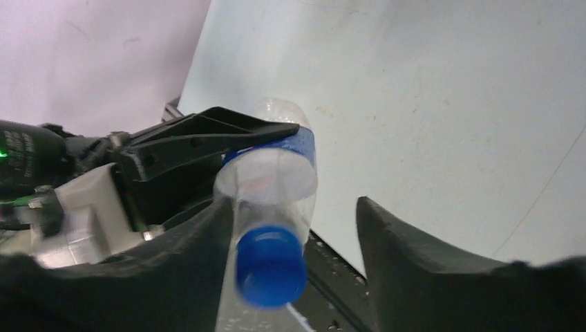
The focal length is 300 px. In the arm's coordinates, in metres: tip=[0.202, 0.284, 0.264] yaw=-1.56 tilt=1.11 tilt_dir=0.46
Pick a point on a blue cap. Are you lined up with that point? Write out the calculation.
Blue cap: pixel (271, 271)
Spot straight below the gripper: (442, 190)
Offset right in the picture: about 0.015 m, after correcting for the viewing angle (in raw pixels, the point is left of the landing spot)
Offset up in the picture: about -0.025 m
Picture right, in the arm's axes = (cos(yaw), sin(yaw)) = (cos(-1.56), sin(-1.56)) = (0.011, -1.000)
Picture up, in the arm's axes = (-sin(yaw), cos(yaw)) = (1.000, 0.011)
Move = offset right * picture right + offset up * picture up = 0.015 * (0.011, -1.000) + (-0.025) * (1.000, 0.011) = (-0.025, -0.015) m
New position = tip + move = (0.202, 0.284) + (-0.025, -0.015) = (0.177, 0.269) m
Length of the move = sqrt((-0.025)^2 + (-0.015)^2) = 0.029 m
Lined up (within 0.02 m)? 0.029 >= 0.02, so no
